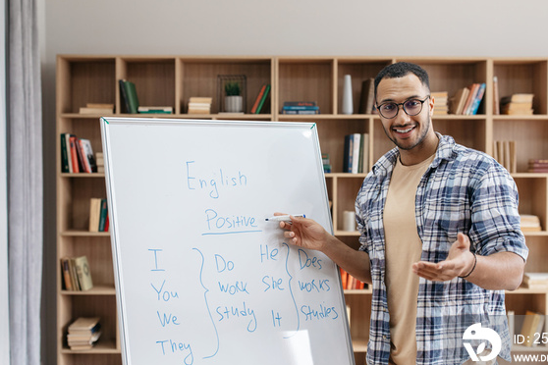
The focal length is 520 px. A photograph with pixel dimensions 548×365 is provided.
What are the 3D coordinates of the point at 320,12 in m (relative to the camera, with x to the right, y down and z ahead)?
(0.32, -1.17, 3.59)

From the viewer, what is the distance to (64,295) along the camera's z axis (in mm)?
3412

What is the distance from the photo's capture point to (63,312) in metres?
3.39

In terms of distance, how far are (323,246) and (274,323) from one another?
0.91 ft

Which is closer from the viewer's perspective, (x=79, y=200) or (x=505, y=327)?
(x=505, y=327)

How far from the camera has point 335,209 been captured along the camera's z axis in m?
3.37

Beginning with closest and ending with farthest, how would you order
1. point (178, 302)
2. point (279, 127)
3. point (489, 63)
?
point (178, 302), point (279, 127), point (489, 63)

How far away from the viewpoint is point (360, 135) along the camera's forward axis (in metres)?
3.40

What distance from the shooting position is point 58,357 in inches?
131

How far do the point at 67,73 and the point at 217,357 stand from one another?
8.94 ft

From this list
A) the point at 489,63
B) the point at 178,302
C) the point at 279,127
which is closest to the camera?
the point at 178,302

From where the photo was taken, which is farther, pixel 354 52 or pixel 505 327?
pixel 354 52

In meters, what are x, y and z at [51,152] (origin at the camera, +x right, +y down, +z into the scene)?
(-1.53, -0.20, 3.60)

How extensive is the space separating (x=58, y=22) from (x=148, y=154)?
253 cm

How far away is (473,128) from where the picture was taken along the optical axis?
359 cm

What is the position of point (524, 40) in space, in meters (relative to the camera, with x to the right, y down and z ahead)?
(1.74, -0.99, 3.57)

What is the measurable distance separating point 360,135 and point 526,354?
6.29 ft

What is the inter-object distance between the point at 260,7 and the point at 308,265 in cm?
247

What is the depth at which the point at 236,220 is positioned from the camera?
1.58 meters

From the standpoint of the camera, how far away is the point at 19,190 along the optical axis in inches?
108

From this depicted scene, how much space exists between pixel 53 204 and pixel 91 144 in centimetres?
49

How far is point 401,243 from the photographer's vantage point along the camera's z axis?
155cm
